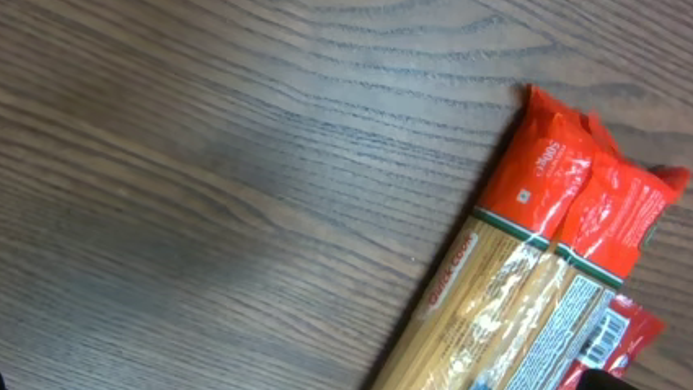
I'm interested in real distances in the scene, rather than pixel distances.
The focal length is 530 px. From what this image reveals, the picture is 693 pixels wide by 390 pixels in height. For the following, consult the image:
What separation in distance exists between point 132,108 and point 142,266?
0.255 ft

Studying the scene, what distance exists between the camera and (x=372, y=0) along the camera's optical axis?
25.6cm

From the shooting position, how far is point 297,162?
261mm

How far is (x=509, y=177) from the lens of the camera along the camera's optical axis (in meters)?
0.266

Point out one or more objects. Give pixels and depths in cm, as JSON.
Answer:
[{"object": "pasta pack", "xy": [493, 325], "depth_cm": 26.2}]

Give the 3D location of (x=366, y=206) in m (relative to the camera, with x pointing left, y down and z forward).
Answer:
(-0.009, 0.006, 0.273)

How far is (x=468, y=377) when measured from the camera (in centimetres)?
26.4

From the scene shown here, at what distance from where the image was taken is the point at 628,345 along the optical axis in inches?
12.17

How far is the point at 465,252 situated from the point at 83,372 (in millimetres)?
204

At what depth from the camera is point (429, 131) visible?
0.274 m

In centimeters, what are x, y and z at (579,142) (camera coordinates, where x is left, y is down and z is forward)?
(-10.7, -2.4, 26.0)

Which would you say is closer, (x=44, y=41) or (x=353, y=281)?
(x=44, y=41)

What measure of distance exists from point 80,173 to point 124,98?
4.2cm

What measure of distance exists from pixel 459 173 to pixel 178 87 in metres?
0.146

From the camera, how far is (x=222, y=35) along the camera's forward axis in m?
0.243

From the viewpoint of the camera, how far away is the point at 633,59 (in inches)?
11.45

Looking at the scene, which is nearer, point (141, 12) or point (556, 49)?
point (141, 12)

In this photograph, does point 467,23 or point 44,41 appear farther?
point 467,23
